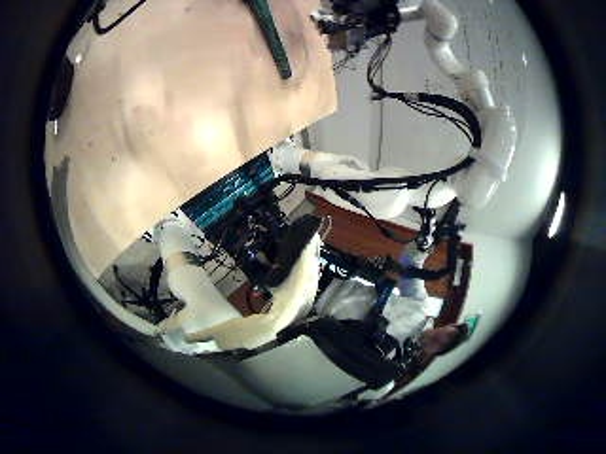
Query: At what distance from the camera does point (296, 25) appear? Use a full sentence.
Result: Looking through the camera, point (296, 25) is about 406 mm away.
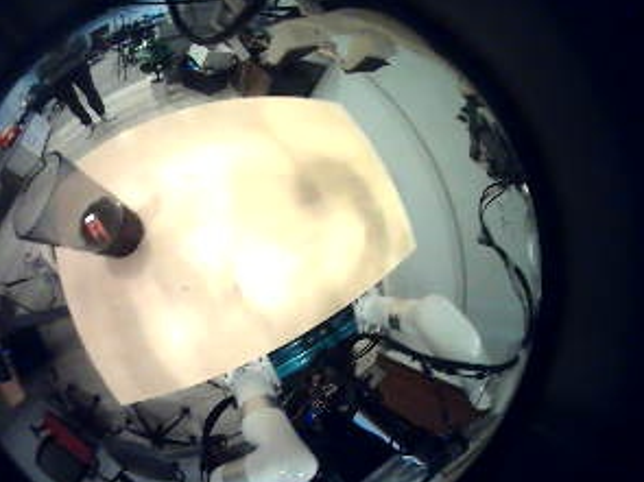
Query: At what distance from the camera does point (140, 151) appear? Use a full sentence.
Result: Looking through the camera, point (140, 151) is about 225 mm away.
